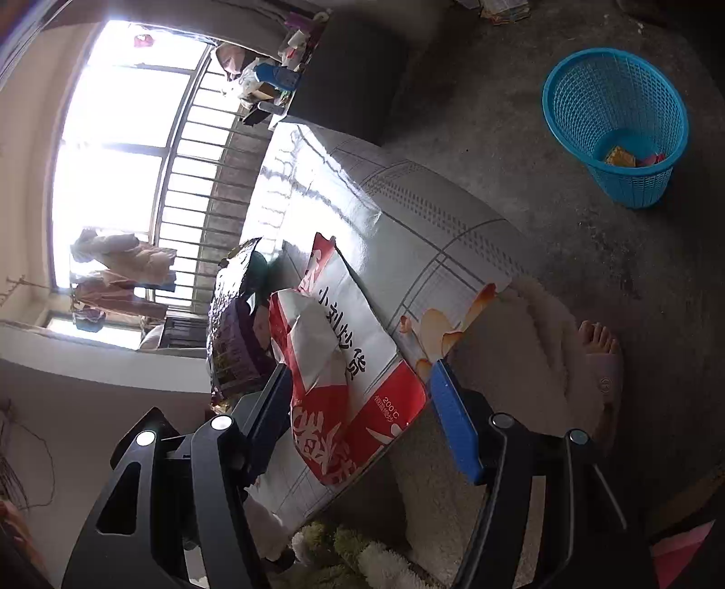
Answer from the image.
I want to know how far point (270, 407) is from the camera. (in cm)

8.8 cm.

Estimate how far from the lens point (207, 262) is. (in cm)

232.6 cm.

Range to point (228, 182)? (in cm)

205.0 cm.

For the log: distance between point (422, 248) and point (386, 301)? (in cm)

3.3 cm.

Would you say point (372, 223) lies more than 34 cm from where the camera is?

No.

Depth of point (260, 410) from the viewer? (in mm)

84 mm.

